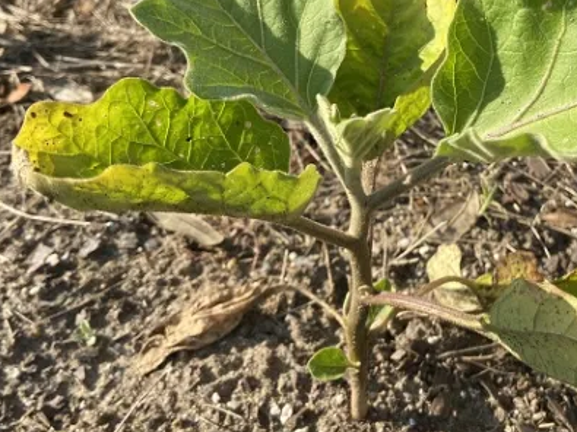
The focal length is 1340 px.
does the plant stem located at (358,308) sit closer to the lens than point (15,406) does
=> Yes
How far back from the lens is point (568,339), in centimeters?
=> 45 centimeters
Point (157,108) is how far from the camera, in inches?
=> 18 inches
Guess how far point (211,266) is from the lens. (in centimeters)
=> 64 centimeters
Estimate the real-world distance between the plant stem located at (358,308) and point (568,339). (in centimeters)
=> 9 centimeters
